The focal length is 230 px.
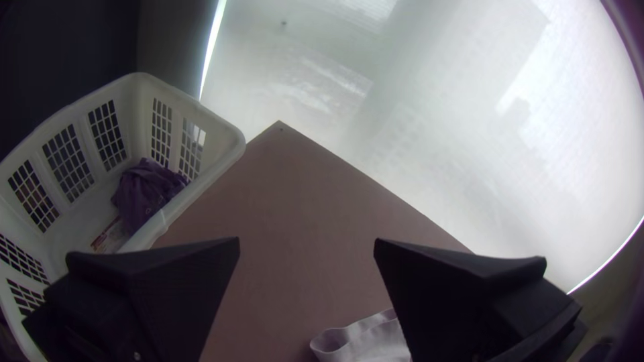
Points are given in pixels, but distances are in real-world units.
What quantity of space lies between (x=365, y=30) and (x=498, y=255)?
0.80 meters

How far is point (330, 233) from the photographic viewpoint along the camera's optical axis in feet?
1.19

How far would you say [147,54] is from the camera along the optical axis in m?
0.76

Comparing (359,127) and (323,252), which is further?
(359,127)

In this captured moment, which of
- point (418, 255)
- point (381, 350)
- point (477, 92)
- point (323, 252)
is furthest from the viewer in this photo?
point (477, 92)

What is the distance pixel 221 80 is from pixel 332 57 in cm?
37.6

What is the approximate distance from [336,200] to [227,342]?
294mm

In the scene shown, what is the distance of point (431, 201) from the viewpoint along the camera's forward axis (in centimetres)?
59.0

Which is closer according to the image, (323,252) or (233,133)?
(323,252)

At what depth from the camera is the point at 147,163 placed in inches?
20.75

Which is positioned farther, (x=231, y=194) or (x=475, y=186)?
(x=475, y=186)

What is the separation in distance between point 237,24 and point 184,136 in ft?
1.19

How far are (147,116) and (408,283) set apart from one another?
0.65 meters

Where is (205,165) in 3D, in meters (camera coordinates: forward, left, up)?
(0.482, 0.223, 0.045)

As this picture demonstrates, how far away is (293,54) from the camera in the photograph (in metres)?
0.53

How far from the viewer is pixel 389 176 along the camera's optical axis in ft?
2.00

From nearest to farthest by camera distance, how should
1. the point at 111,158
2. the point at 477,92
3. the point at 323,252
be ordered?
the point at 323,252, the point at 477,92, the point at 111,158

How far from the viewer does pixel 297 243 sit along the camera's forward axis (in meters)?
0.33

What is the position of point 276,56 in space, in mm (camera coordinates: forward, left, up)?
(546, 79, 343)

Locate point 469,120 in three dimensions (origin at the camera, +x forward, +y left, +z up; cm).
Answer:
(43.1, -38.6, 15.3)

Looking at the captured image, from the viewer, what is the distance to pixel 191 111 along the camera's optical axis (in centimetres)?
42.8

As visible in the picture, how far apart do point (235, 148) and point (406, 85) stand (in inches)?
15.58

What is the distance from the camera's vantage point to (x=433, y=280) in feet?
0.20
